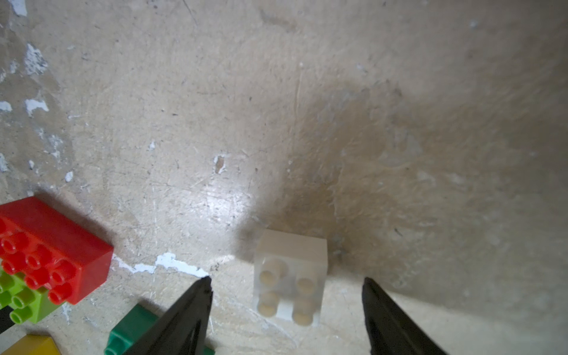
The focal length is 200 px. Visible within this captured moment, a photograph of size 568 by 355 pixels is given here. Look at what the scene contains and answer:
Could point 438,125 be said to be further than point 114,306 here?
No

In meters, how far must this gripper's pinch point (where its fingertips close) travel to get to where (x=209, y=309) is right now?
0.037

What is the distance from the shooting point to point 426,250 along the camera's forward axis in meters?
0.094

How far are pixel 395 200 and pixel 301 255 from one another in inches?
1.89

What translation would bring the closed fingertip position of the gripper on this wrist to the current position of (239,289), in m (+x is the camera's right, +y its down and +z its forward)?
(-0.026, 0.012, 0.025)

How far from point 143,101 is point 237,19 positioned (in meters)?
0.060

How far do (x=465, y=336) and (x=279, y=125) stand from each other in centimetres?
13.6

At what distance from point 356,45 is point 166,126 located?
9.4 centimetres

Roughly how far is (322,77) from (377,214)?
2.45 inches

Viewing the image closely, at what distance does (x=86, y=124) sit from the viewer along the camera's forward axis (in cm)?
11.0

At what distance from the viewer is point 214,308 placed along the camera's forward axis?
0.419 feet

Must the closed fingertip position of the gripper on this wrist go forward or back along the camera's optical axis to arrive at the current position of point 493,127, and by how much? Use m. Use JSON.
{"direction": "back", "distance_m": 0.019}

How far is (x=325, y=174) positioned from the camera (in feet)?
0.305

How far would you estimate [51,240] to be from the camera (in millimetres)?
115

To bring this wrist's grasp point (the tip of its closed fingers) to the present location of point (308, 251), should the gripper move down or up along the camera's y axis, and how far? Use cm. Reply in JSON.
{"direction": "up", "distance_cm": 1.9}

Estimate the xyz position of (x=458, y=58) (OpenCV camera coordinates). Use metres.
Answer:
(0.065, -0.040, 0.073)

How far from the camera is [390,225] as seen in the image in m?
0.094

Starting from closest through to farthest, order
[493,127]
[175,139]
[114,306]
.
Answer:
[493,127]
[175,139]
[114,306]

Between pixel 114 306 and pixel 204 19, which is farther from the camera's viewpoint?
pixel 114 306

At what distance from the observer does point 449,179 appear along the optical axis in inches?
3.31

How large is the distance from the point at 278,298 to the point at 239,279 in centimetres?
3.8

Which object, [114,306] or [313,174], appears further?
[114,306]

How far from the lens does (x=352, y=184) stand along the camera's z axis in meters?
0.092

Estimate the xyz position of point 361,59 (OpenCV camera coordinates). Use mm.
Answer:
(31, -43, 79)

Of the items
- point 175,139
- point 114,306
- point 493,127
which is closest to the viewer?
point 493,127

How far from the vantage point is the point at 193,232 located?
0.115 meters

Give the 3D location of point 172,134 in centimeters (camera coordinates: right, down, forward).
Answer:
(-5.6, -2.0, 10.2)
